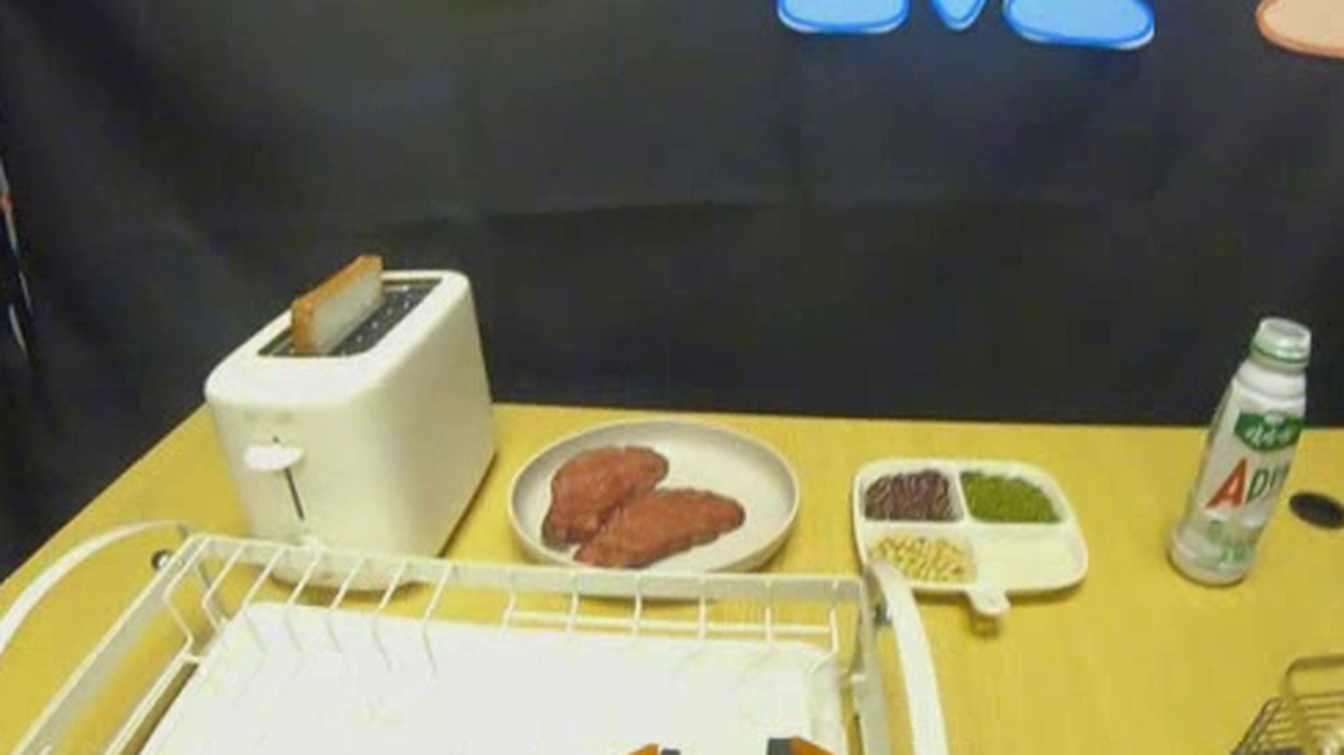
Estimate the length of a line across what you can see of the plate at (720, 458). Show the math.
Physical size ≈ 20.6 cm
Edges: (508, 497), (797, 497)
Size in pixels = 797 − 508 = 289 px
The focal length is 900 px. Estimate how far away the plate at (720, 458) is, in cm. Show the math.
Depth = focal length × physical size ÷ size in pixels = 900 × 20.6 ÷ 289 = 64.2 cm
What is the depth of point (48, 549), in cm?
55.0
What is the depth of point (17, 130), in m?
0.74
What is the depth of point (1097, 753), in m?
0.41
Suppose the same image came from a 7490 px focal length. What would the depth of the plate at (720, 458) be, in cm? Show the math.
Depth = focal length × physical size ÷ size in pixels = 7490 × 20.6 ÷ 289 = 533.9 cm
